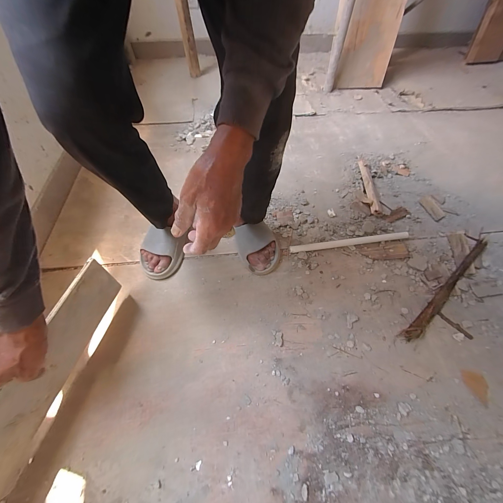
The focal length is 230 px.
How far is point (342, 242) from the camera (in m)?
0.705
